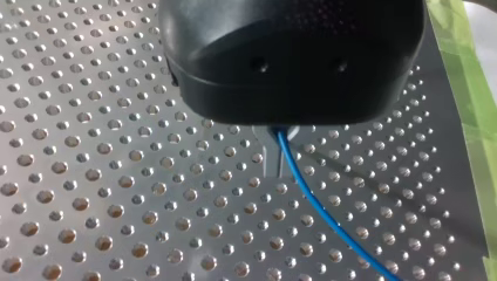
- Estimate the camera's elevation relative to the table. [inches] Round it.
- 8 inches.
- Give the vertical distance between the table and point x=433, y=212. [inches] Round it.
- 0 inches.
